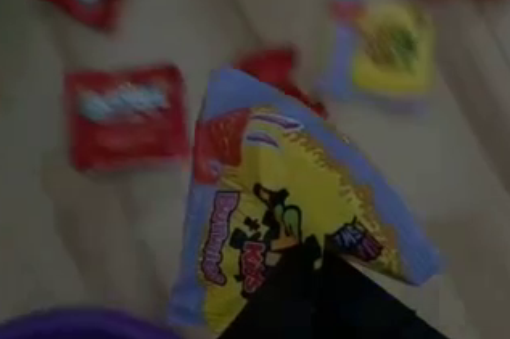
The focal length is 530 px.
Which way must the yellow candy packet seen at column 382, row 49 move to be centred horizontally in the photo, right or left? Left
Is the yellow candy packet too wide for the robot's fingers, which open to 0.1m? No
